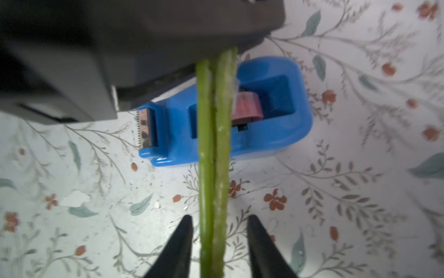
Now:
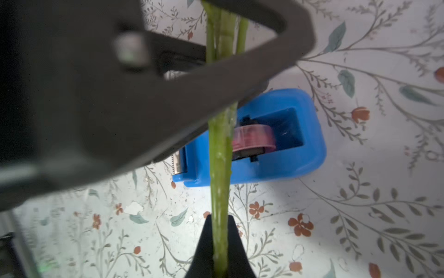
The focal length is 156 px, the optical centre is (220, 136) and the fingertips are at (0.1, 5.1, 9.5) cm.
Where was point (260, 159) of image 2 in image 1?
[249, 128]
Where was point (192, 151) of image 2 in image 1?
[164, 123]
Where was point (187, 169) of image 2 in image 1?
[158, 144]
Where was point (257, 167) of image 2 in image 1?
[244, 137]
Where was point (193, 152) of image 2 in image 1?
[165, 125]
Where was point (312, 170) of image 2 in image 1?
[298, 140]
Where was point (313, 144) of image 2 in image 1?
[301, 113]
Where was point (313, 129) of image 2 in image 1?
[301, 98]
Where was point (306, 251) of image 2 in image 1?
[279, 223]
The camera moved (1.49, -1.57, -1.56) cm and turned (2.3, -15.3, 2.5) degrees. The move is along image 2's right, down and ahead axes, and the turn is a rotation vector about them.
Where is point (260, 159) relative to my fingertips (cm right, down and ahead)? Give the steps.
In image 1: (249, 128)
Lens distortion: small
Without the rotation = (249, 128) rotated by (-2.3, 15.3, -2.5) degrees = (295, 132)
Parallax in x = 295 − 260 = 35 px
Pixels from centre = 295 − 220 = 75 px
Depth = (focal length × move right − pixels from centre × move ahead) / parallax = (156 × 1.49 − 75 × (-1.56)) / 35 = (232.44 − (-117)) / 35 = 349.44 / 35 = 10.0 cm
Right of the camera = (x − centre x) × depth / focal length = (260 − 220) × 10.0 / 156 = 2.6 cm
Down from the camera = (y − centre y) × depth / focal length = (159 − 136) × 10.0 / 156 = 1.5 cm
Offset = (right, down, depth) − fingertips = (2.6, 1.5, 10.0) − (0.1, 5.1, 9.5) = (2.5, -3.6, 0.5) cm
Would closing now pinch that exact spot? no
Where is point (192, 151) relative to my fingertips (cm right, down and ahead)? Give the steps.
In image 1: (164, 123)
Lens distortion: small, but non-square pixels can throw off triangulation
Depth by eye ≈ 13.7 cm
Right of the camera = (x − centre x) × depth / focal length = (192 − 220) × 13.7 / 156 = -2.5 cm
Down from the camera = (y − centre y) × depth / focal length = (151 − 136) × 13.7 / 156 = 1.3 cm
Offset = (right, down, depth) − fingertips = (-2.5, 1.3, 13.7) − (0.1, 5.1, 9.5) = (-2.6, -3.8, 4.2) cm
Would closing now pinch that exact spot? no
